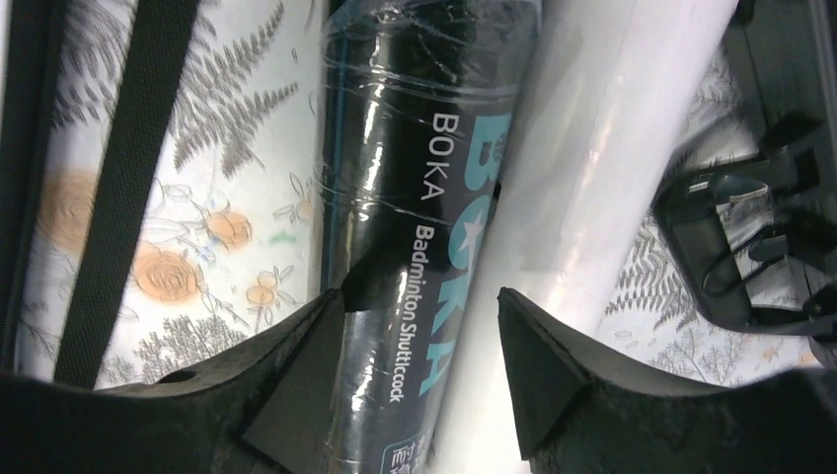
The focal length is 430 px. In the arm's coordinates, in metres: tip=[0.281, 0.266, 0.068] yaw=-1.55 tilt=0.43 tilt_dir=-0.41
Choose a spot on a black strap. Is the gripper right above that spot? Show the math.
Black strap: at (131, 142)
Spot straight below the gripper: (420, 294)
Gap right in the image ≈ -0.103 m
Gap up in the image ≈ 0.044 m
Image right, in the arm's axes = (cos(yaw), sin(yaw)) = (cos(-1.55), sin(-1.55)) = (0.021, -1.000)
Image up, in the arm's axes = (-sin(yaw), cos(yaw)) = (1.000, 0.021)
Move = gap right × image right + gap up × image up = -0.103 × (0.021, -1.000) + 0.044 × (1.000, 0.021) = (0.042, 0.104) m
Goal = tip + move = (0.281, 0.266) + (0.042, 0.104) = (0.323, 0.370) m
Distance to move = √(0.042² + 0.104²) = 0.112 m
Lined up (within 0.02 m)? 0.112 ≥ 0.02, so no
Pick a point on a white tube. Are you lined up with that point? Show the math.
White tube: at (623, 56)
Spot straight below the gripper: (420, 294)
Gap right in the image ≈ 0.063 m
Gap up in the image ≈ 0.075 m
Image right, in the arm's axes = (cos(yaw), sin(yaw)) = (cos(-1.55), sin(-1.55)) = (0.021, -1.000)
Image up, in the arm's axes = (-sin(yaw), cos(yaw)) = (1.000, 0.021)
Move = gap right × image right + gap up × image up = 0.063 × (0.021, -1.000) + 0.075 × (1.000, 0.021) = (0.076, -0.061) m
Goal = tip + move = (0.281, 0.266) + (0.076, -0.061) = (0.357, 0.205) m
Distance to move = √(0.076² + (-0.061)²) = 0.097 m
Lined up (within 0.02 m)? 0.097 ≥ 0.02, so no
